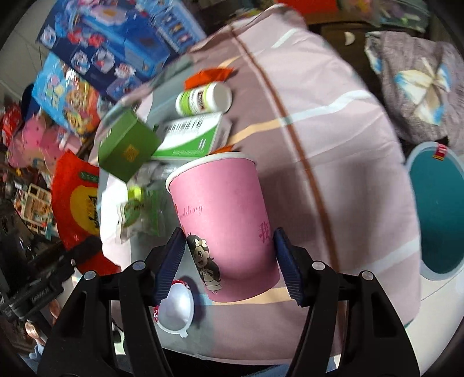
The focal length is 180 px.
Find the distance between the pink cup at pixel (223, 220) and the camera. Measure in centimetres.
9.4 centimetres

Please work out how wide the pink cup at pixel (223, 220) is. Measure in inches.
2.0 inches

